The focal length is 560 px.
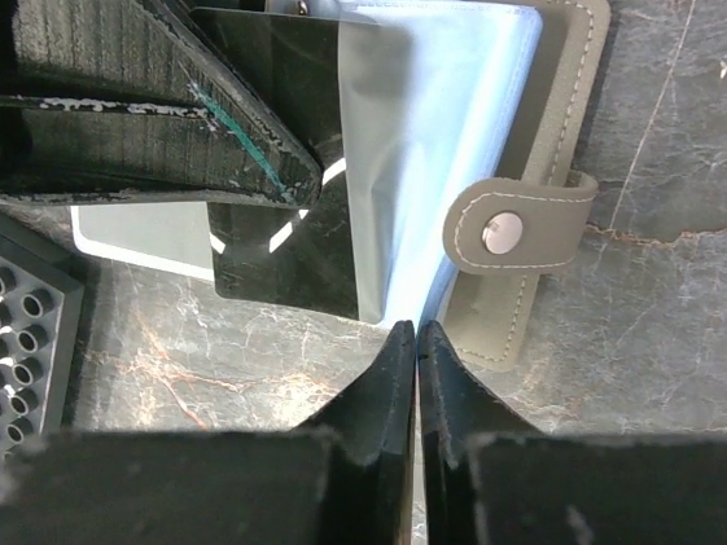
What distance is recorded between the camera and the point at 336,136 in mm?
151

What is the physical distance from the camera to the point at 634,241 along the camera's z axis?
141 mm

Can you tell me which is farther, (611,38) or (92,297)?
(92,297)

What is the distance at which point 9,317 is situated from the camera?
215 mm

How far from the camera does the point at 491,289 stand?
6.34 inches

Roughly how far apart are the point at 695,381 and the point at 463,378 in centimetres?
8.9

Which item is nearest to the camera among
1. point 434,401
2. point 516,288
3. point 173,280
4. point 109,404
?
point 434,401

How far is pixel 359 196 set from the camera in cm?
15.7

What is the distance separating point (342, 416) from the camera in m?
0.086

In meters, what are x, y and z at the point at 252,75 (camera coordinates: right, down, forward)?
(-0.028, -0.050, 0.145)

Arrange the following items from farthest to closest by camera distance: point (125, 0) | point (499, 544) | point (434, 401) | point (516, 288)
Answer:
point (516, 288)
point (125, 0)
point (434, 401)
point (499, 544)

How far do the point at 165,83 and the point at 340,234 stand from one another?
0.193 ft

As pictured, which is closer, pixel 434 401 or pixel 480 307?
pixel 434 401

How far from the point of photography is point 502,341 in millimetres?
166

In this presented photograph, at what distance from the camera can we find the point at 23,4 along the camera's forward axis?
122mm

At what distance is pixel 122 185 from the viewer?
144 millimetres

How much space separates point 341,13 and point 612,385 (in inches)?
5.05

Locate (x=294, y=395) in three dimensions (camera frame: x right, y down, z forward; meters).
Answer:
(-0.024, 0.044, 0.205)

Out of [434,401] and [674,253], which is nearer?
[434,401]

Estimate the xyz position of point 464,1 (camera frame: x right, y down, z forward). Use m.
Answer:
(0.025, -0.066, 0.134)

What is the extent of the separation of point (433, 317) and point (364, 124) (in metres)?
0.056

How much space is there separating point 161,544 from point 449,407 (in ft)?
0.200

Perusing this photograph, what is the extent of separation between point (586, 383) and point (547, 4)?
0.105 metres
